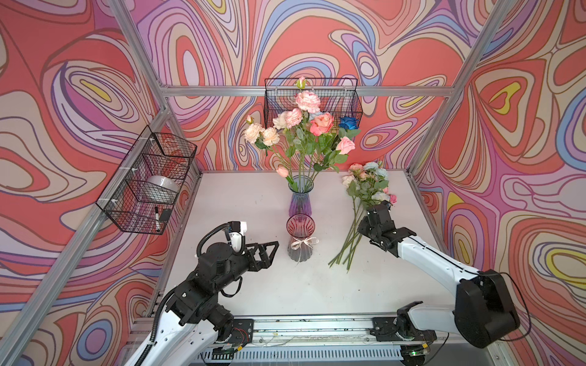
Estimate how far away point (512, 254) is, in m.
0.69
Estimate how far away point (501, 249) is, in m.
0.72
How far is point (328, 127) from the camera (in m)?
0.74
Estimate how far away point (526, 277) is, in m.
0.65
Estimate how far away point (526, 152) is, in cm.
65.2
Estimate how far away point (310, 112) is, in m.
0.68
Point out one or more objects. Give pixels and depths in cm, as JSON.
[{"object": "large pink rose stem", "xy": [320, 127], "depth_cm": 73.5}, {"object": "blue rose stem", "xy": [348, 127], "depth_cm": 79.4}, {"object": "pink peony spray stem", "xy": [305, 102], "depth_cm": 66.0}]
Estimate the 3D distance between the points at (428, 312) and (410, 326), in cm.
11.9
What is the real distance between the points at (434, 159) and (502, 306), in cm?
81.6
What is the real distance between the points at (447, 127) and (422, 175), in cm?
27.9
